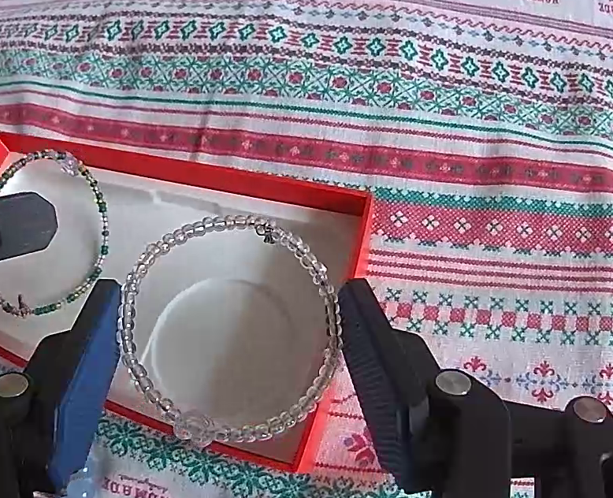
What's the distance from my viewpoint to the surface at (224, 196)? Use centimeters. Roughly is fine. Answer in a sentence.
The depth of the surface at (224, 196) is 18 cm.
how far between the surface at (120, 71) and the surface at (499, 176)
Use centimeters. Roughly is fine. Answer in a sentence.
The actual distance between the surface at (120, 71) and the surface at (499, 176) is close to 22 cm.
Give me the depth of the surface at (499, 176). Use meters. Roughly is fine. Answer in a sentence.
The distance from the camera to the surface at (499, 176) is 0.21 m.
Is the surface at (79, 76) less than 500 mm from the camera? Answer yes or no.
Yes
